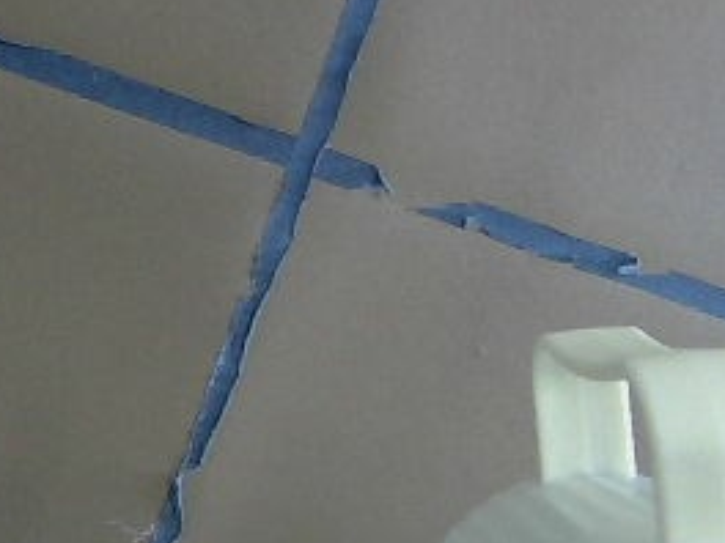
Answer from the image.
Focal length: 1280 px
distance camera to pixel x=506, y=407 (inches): 17.0
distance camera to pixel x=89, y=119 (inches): 14.2
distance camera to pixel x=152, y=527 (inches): 15.6
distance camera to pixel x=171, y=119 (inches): 14.6
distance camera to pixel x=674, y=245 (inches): 17.3
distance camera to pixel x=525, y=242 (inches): 16.5
